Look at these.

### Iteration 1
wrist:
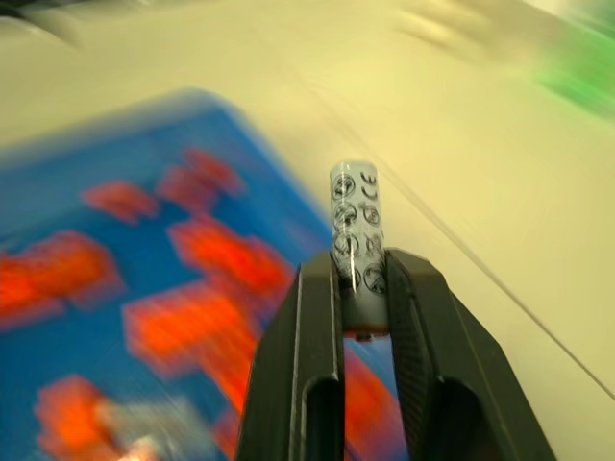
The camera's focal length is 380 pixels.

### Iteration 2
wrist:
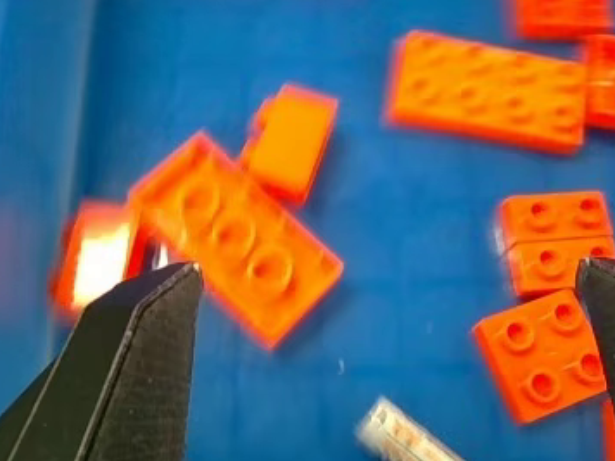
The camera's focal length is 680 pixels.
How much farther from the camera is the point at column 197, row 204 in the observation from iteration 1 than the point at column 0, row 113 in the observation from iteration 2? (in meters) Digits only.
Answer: 0.087
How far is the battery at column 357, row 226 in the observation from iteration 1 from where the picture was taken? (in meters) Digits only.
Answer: 0.097
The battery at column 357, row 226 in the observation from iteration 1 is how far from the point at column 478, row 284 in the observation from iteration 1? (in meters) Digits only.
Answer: 0.181
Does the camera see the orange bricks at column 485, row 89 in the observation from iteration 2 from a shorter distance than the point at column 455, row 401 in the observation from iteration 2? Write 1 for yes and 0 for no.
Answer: 0
